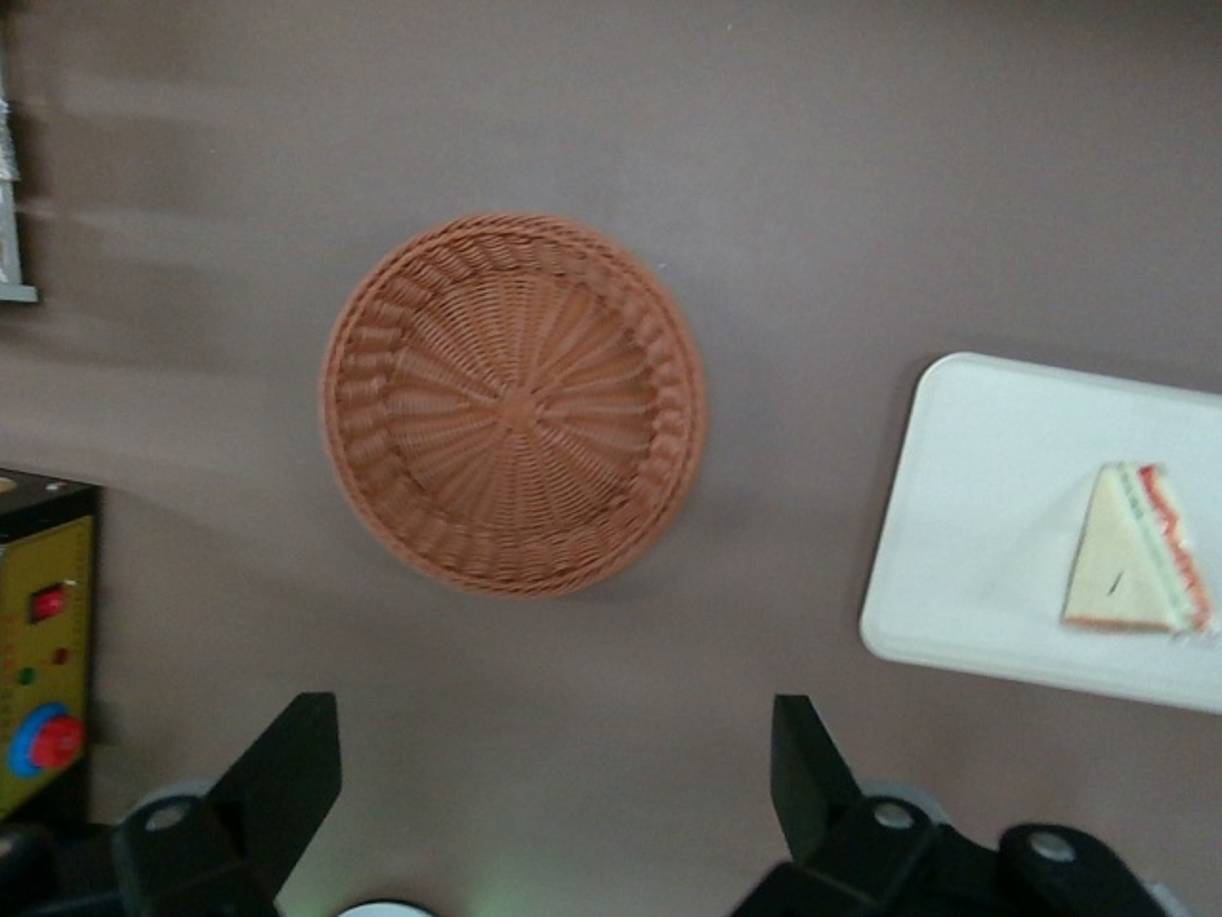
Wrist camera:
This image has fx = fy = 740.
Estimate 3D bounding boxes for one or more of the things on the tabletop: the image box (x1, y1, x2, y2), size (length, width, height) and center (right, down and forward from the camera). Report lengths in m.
brown wicker basket: [323, 214, 706, 596]; [0.282, 0.282, 0.061]; [-0.072, -0.038, 0.587] m

